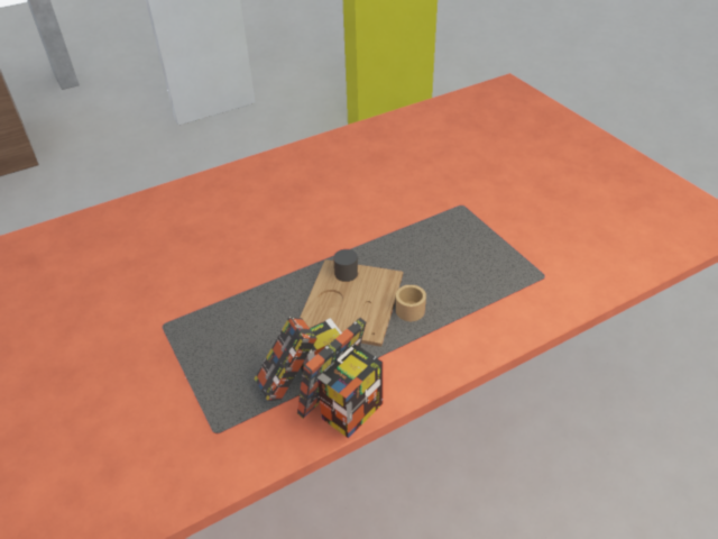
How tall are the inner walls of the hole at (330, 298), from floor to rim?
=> 0.6 cm
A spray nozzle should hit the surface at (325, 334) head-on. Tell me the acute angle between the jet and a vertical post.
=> 0°
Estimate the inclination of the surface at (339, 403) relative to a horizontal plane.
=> 90°
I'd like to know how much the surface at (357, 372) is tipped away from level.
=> 0°
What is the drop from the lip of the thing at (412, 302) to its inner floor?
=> 3.3 cm
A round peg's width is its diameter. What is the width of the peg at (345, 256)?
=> 4.2 cm
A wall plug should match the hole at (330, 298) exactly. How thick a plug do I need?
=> 4.4 cm
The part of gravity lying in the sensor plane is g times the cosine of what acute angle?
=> 43°
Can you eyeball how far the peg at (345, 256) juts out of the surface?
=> 4.0 cm
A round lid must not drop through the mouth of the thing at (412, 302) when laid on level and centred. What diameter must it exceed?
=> 3.9 cm
